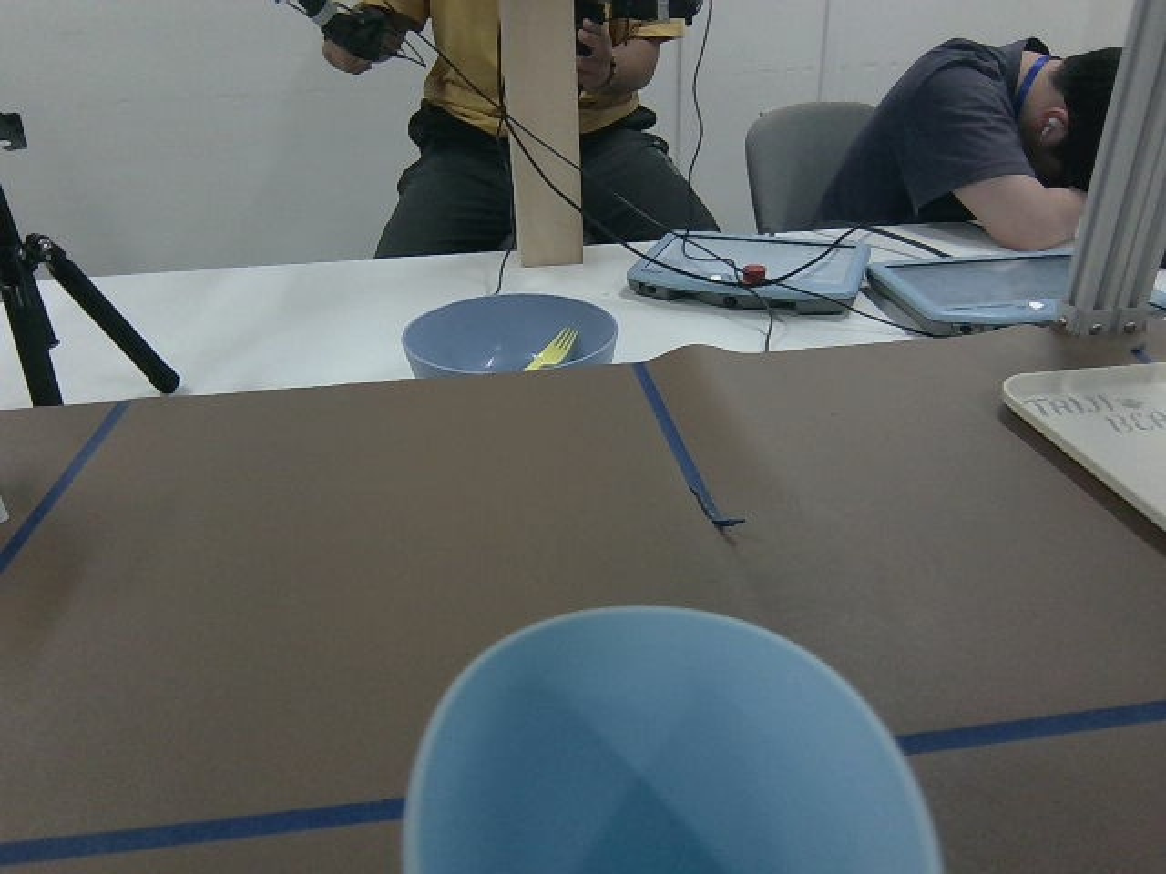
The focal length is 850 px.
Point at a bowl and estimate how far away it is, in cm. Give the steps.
Pixel: (480, 335)
Edges: (403, 341), (615, 325)
Apparent size = √((615 - 403)² + (341 - 325)²) = 213 px
Actual size ≈ 19.6 cm
Distance = focal length · actual size / apparent size = 850 · 19.6 / 213 = 78.2 cm
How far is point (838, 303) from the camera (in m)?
1.026
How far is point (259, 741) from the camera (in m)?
0.358
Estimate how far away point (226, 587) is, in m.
0.448
